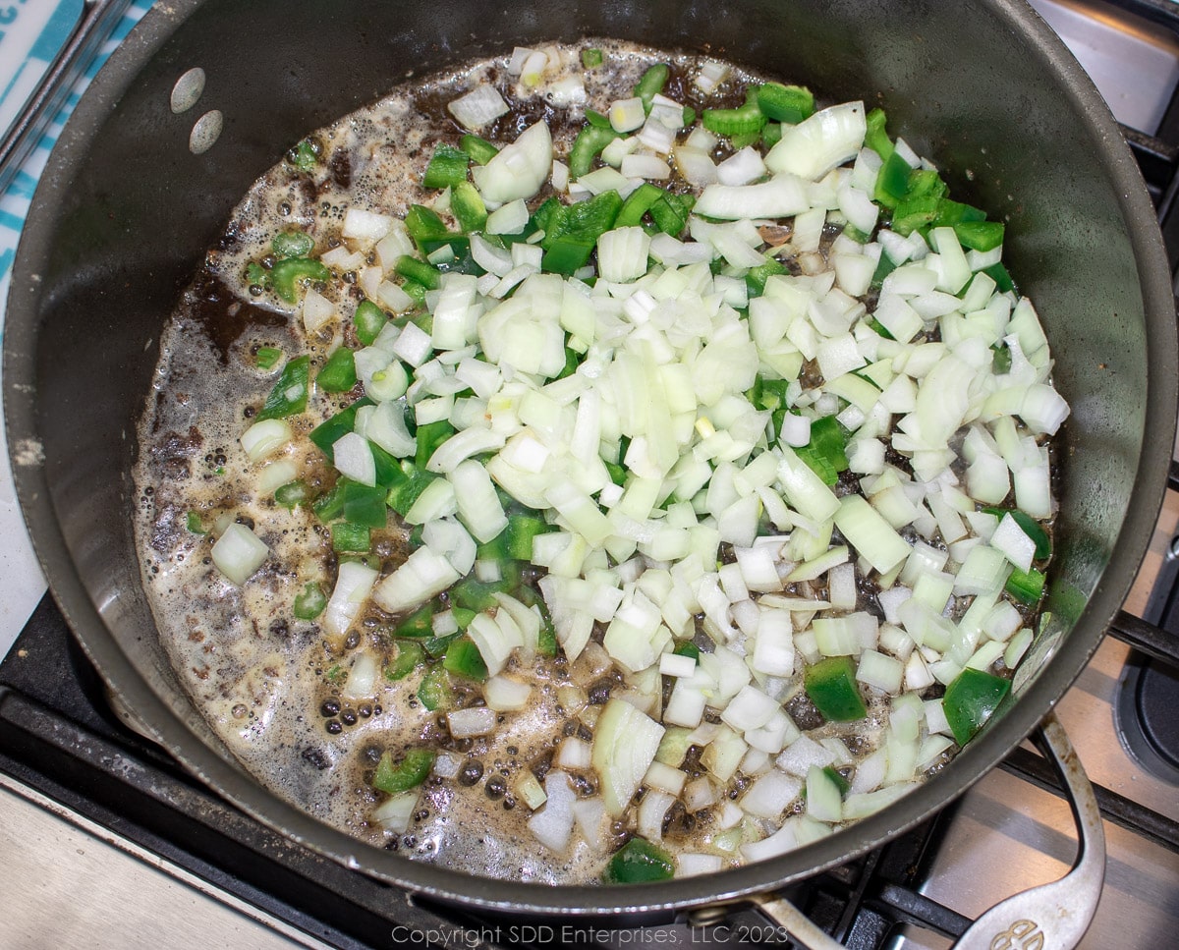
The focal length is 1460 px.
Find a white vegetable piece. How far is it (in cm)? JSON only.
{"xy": [623, 753], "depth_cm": 40.2}
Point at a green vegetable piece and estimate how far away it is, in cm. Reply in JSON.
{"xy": [973, 701], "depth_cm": 40.5}
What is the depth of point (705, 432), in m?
0.415
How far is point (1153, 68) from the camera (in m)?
0.482
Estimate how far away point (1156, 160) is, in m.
0.450
